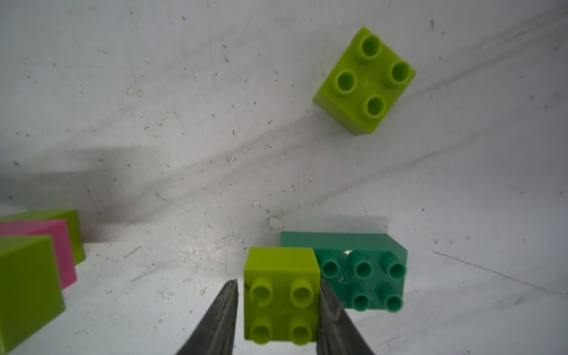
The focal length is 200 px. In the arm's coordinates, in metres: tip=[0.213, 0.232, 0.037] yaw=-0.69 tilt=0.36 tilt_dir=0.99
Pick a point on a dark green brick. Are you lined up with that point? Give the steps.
Dark green brick: pixel (362, 270)
Where the gripper would land: (279, 290)
Gap right in the image ≈ 0.040 m
Gap up in the image ≈ 0.008 m
Image right, in the arm's axes = (cos(yaw), sin(yaw)) = (cos(-0.69), sin(-0.69)) = (0.771, -0.637)
Image up, in the arm's axes = (-sin(yaw), cos(yaw)) = (0.637, 0.771)
Move = gap right · image right + gap up · image up = 0.040 · (0.771, -0.637) + 0.008 · (0.637, 0.771) = (0.036, -0.019) m
New position = tip + move = (0.213, 0.232) + (0.036, -0.019) = (0.249, 0.213) m
Distance to move = √(0.036² + (-0.019)²) = 0.041 m
Lined up (within 0.02 m)? 0.041 ≥ 0.02, so no
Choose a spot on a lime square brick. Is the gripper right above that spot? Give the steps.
Lime square brick: pixel (280, 295)
Where the gripper would land: (279, 290)
Gap right in the image ≈ 0.001 m
Gap up in the image ≈ 0.008 m, ignoring height (the point only appears below the landing spot because of the viewpoint)
Image right, in the arm's axes = (cos(yaw), sin(yaw)) = (cos(-0.69), sin(-0.69)) = (0.771, -0.637)
Image up, in the arm's axes = (-sin(yaw), cos(yaw)) = (0.637, 0.771)
Move = gap right · image right + gap up · image up = 0.001 · (0.771, -0.637) + 0.008 · (0.637, 0.771) = (0.006, 0.006) m
New position = tip + move = (0.213, 0.232) + (0.006, 0.006) = (0.219, 0.238) m
Distance to move = √(0.006² + 0.006²) = 0.008 m
Lined up (within 0.02 m)? 0.008 < 0.02, so yes
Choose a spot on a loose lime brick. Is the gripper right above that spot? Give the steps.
Loose lime brick: pixel (364, 81)
Where the gripper would land: (279, 290)
Gap right in the image ≈ 0.037 m
Gap up in the image ≈ 0.090 m
Image right, in the arm's axes = (cos(yaw), sin(yaw)) = (cos(-0.69), sin(-0.69)) = (0.771, -0.637)
Image up, in the arm's axes = (-sin(yaw), cos(yaw)) = (0.637, 0.771)
Move = gap right · image right + gap up · image up = 0.037 · (0.771, -0.637) + 0.090 · (0.637, 0.771) = (0.086, 0.046) m
New position = tip + move = (0.213, 0.232) + (0.086, 0.046) = (0.299, 0.278) m
Distance to move = √(0.086² + 0.046²) = 0.098 m
Lined up (within 0.02 m)? 0.098 ≥ 0.02, so no
